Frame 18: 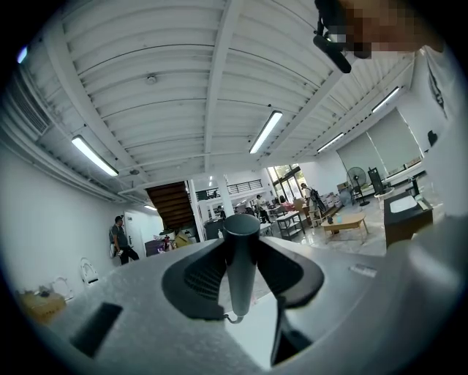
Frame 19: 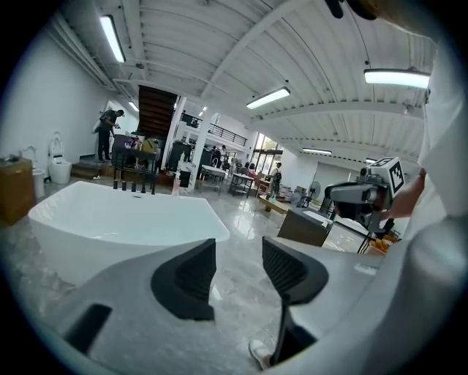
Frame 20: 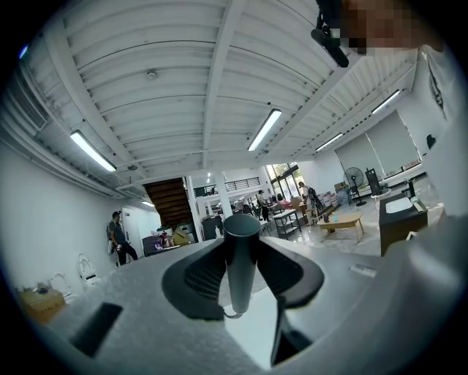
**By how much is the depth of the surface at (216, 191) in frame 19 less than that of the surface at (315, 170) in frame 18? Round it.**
1.3 meters.

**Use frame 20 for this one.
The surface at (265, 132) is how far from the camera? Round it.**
2.0 meters.

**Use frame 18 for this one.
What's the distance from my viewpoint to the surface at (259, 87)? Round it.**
1.3 meters.

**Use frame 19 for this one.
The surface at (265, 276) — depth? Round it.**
1.0 meters.

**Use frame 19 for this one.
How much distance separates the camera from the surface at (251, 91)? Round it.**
2.1 meters.

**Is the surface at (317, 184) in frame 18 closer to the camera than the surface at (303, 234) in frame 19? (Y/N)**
N.

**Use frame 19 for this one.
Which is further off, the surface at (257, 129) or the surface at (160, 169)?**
The surface at (257, 129).

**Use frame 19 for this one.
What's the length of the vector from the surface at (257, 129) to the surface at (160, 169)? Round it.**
3.7 meters.

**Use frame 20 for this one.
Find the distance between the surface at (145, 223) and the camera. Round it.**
4.2 meters.

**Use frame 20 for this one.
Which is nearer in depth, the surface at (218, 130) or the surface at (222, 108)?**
The surface at (222, 108).

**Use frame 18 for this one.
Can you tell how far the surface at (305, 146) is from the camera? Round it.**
3.7 meters.

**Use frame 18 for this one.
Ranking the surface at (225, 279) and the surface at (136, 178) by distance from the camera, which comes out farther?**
The surface at (136, 178).

